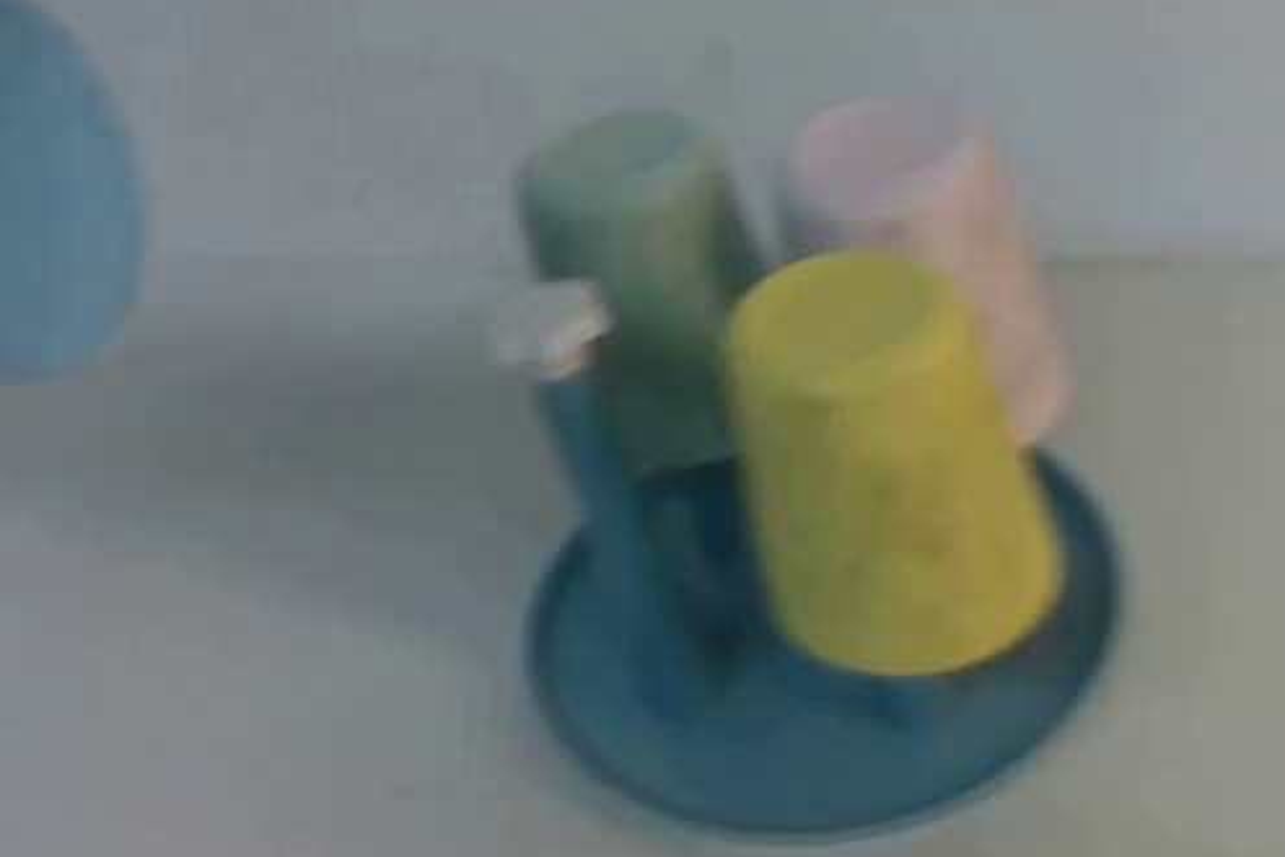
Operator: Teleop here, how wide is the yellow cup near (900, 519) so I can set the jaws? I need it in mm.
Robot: ~63 millimeters.
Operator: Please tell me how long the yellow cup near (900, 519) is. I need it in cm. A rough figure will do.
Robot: ~10 centimeters.
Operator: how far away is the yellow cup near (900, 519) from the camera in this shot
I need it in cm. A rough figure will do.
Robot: ~36 centimeters.
